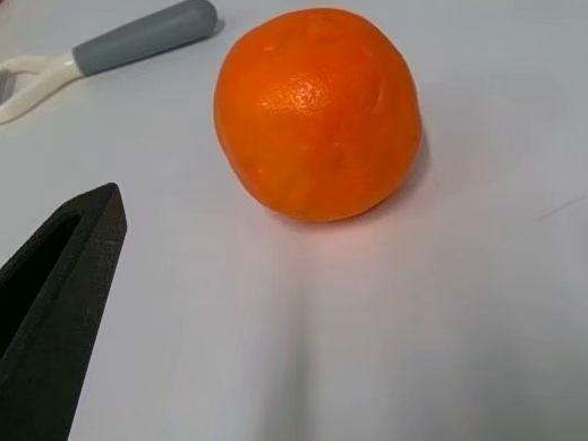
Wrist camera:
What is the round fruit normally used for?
Eating or making juice
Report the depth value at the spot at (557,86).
30.6 cm, roughly.
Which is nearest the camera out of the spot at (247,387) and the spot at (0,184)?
The spot at (247,387) is the nearer one.
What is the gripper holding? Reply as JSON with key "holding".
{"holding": null}
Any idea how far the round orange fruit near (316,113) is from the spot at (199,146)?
Roughly 11.4 cm in a straight line.
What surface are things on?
A plain white surface
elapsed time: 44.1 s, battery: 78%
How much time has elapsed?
The elapsed time is 44.1 s.
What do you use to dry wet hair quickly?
A hair dryer
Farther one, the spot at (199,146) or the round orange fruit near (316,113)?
Probably the spot at (199,146).
